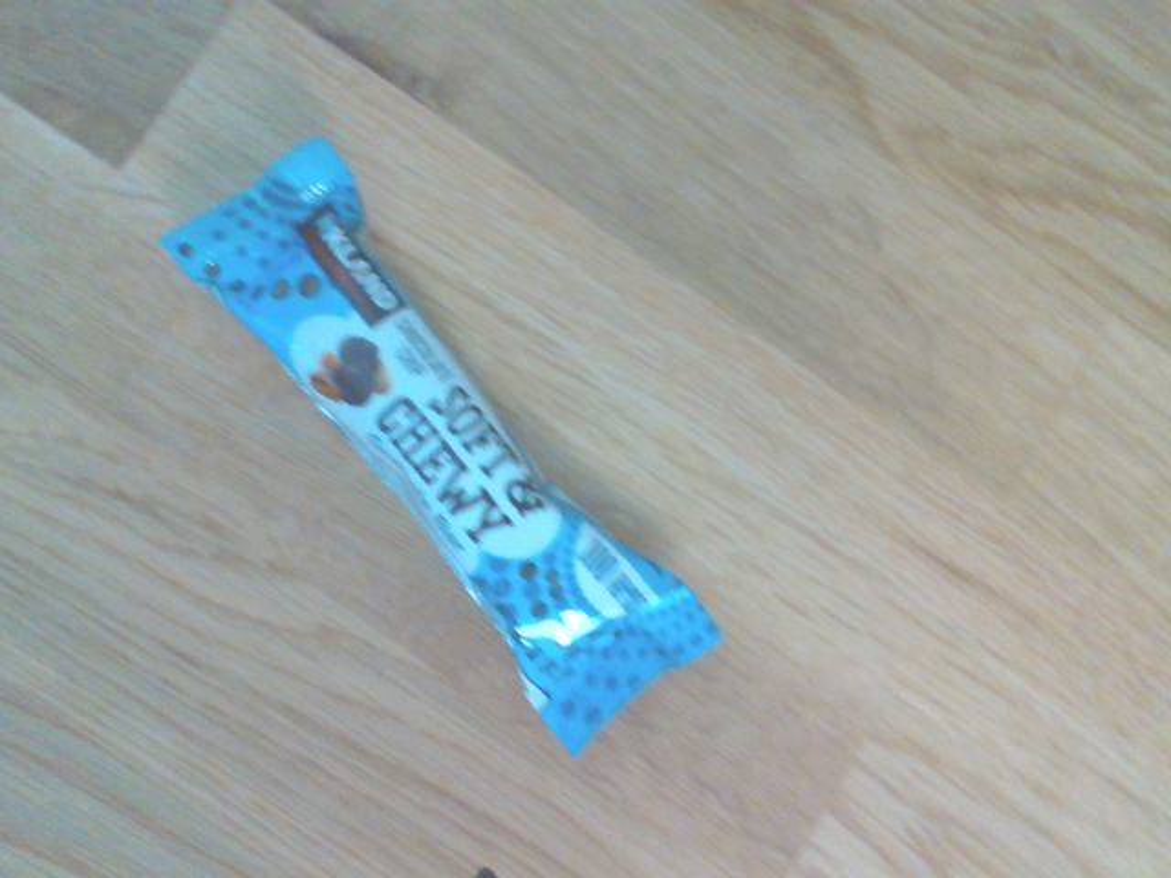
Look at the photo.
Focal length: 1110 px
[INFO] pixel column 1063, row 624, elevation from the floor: 0 in
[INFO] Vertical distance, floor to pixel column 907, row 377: 0 in
